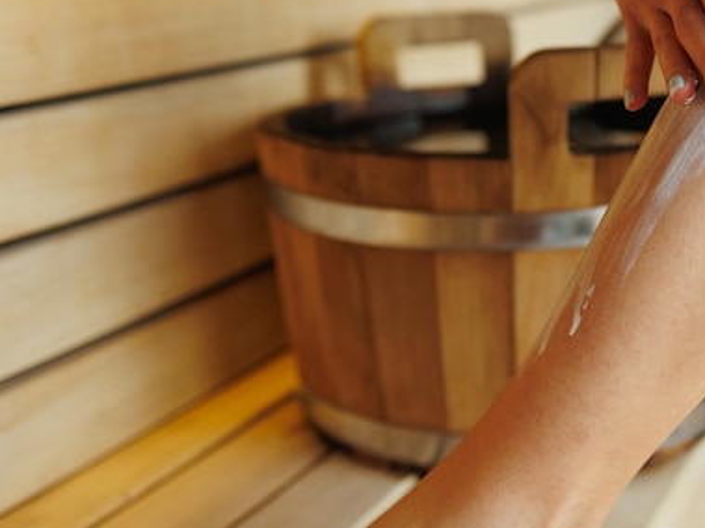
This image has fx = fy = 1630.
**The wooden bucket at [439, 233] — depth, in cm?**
108.2

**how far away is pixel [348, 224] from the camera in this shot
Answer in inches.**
43.4

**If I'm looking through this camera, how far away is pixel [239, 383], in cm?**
133.2

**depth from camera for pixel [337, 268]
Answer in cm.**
113.0

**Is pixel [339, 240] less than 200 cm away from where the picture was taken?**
yes

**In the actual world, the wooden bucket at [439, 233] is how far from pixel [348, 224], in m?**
0.066

